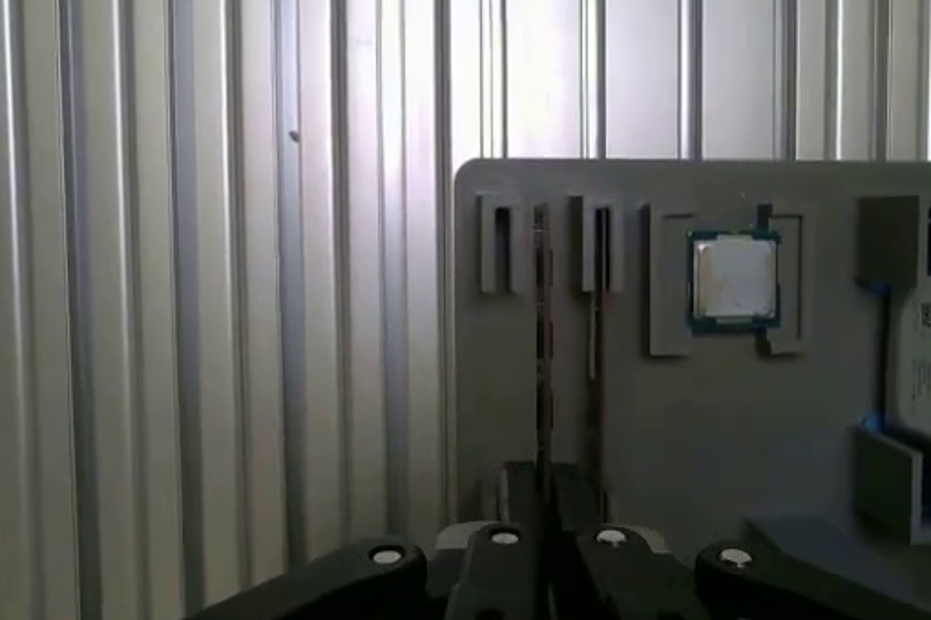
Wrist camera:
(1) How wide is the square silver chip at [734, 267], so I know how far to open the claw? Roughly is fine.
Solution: Around 3 centimeters.
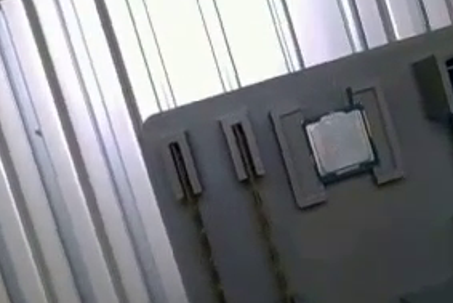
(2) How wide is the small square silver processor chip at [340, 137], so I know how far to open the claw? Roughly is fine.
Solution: Around 3 centimeters.
